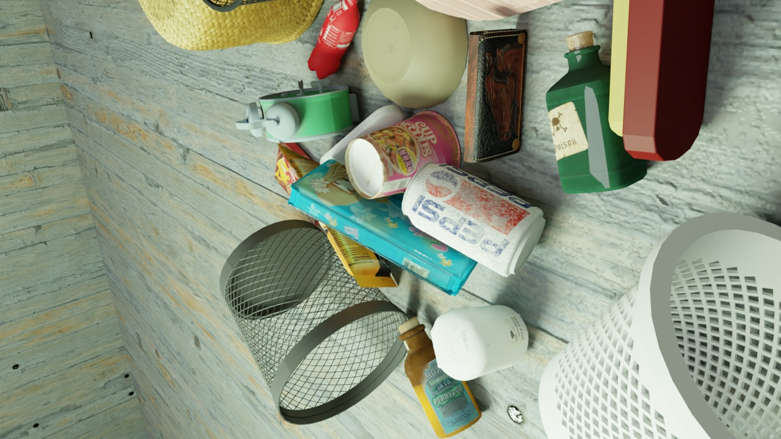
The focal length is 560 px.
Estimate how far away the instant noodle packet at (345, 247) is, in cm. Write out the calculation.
Edges: (278, 145), (389, 287)
True size ≈ 25.0 cm
Apparent size = √((389 − 278)² + (287 − 145)²) = 180 px
Depth = focal length × true size ÷ apparent size = 560 × 25.0 ÷ 180 = 77.8 cm
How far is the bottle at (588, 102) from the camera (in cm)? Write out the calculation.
Edges: (568, 37), (625, 187)
True size ≈ 13.8 cm
Apparent size = √((625 − 568)² + (187 − 37)²) = 160 px
Depth = focal length × true size ÷ apparent size = 560 × 13.8 ÷ 160 = 48.3 cm
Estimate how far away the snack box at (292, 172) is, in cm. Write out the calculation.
Edges: (303, 151), (276, 180)
True size ≈ 6.6 cm
Apparent size = √((303 − 276)² + (180 − 151)²) = 40 px
Depth = focal length × true size ÷ apparent size = 560 × 6.6 ÷ 40 = 92.4 cm
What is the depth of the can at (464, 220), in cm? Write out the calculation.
Edges: (409, 183), (532, 249)
True size ≈ 14.9 cm
Apparent size = √((532 − 409)² + (249 − 183)²) = 140 px
Depth = focal length × true size ÷ apparent size = 560 × 14.9 ÷ 140 = 59.6 cm
